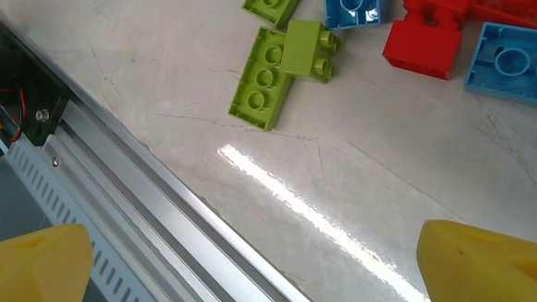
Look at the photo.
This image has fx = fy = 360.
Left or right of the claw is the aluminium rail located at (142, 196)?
left

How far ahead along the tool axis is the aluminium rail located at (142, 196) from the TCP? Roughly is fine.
16 cm

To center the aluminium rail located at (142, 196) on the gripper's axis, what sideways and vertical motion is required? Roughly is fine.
9 cm left, 13 cm down

